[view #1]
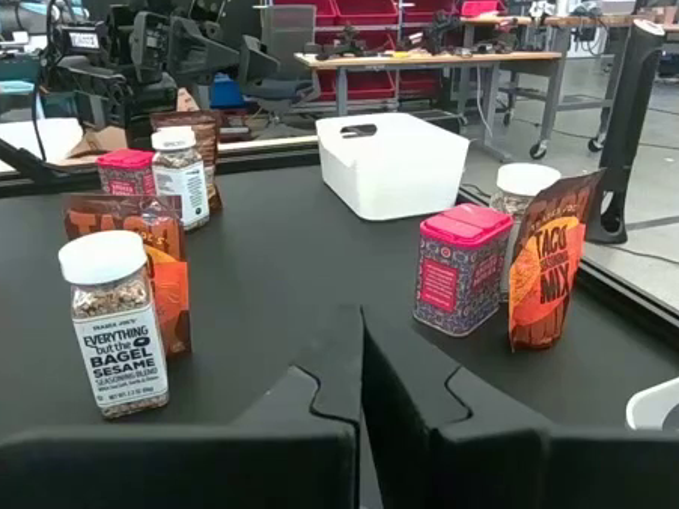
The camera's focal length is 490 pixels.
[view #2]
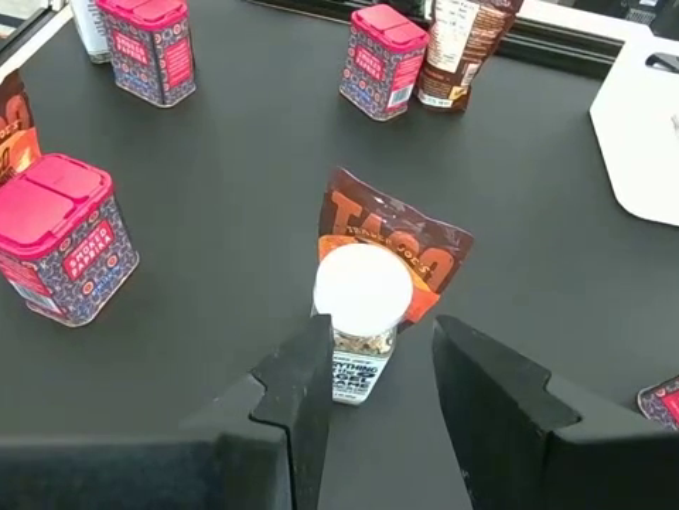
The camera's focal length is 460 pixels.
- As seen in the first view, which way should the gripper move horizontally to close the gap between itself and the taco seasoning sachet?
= right
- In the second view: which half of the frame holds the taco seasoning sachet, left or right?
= right
